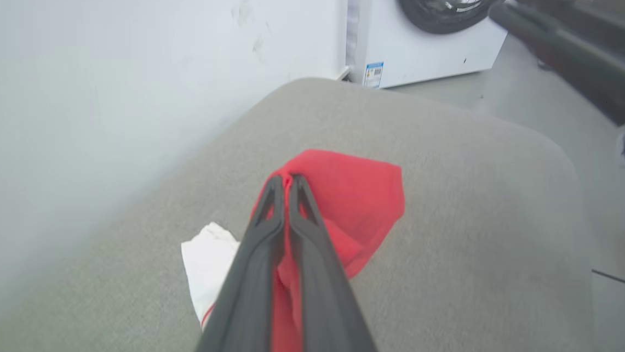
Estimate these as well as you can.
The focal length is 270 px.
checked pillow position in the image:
not in the image
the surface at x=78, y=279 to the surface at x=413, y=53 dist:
125 centimeters
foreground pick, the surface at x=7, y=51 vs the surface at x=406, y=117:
the surface at x=7, y=51
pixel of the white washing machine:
x=431, y=30
